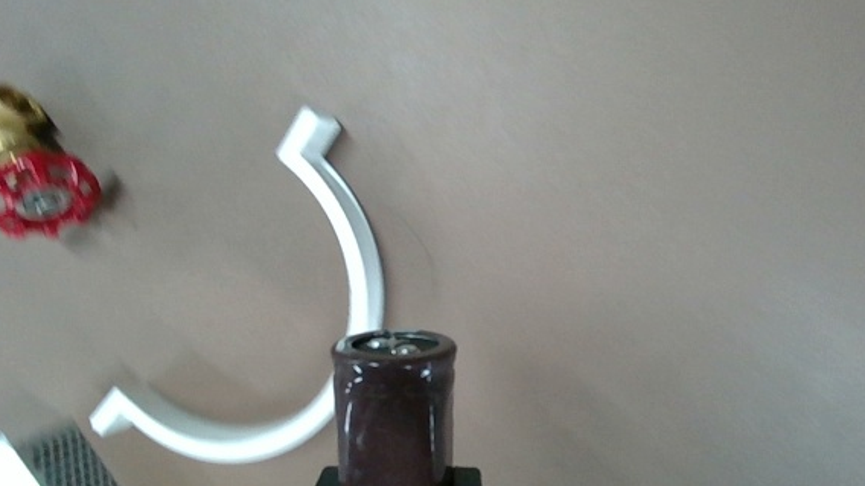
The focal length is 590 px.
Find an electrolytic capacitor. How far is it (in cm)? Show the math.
Location: (395, 447)
Opposite edges: (338, 468), (451, 468)
Apparent size = 451 − 338 = 113 px
Physical size ≈ 2.6 cm
Depth = focal length × physical size / apparent size = 590 × 2.6 / 113 = 13.6 cm
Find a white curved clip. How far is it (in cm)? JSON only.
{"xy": [355, 264], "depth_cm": 25.9}
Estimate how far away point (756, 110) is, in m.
0.24
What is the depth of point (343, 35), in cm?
26.8
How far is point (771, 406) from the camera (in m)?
0.25
